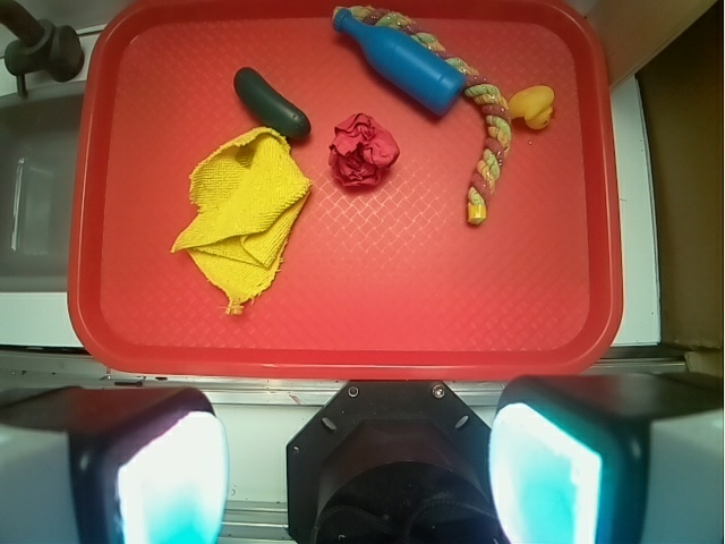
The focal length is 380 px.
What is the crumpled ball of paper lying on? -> It is lying on the red tray.
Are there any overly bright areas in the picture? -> Yes, the two patches at the bottom left and bottom right are glowing white and cyan.
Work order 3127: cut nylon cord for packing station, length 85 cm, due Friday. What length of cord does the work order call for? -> 85 cm
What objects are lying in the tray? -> Yellow cloth, dark green cucumber-like object, crumpled red paper, blue bottle, rope, yellow rubber duck
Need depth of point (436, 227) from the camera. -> 267 mm
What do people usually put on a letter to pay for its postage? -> A stamp
